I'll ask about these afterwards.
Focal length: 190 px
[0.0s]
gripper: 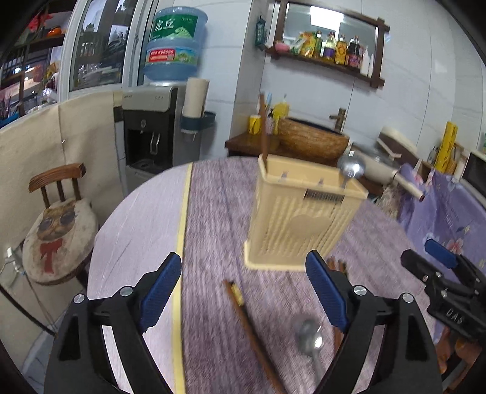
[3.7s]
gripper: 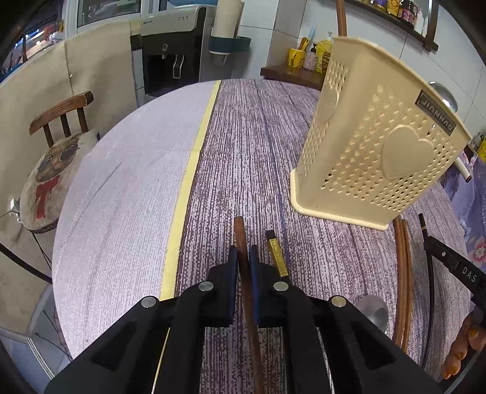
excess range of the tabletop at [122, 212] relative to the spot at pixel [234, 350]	5 cm
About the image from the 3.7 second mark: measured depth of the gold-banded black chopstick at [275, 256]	14 cm
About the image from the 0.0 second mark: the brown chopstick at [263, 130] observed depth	22 cm
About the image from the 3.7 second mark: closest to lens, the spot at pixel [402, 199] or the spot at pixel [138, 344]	the spot at pixel [138, 344]
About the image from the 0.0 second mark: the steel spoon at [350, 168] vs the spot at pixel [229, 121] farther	the spot at pixel [229, 121]
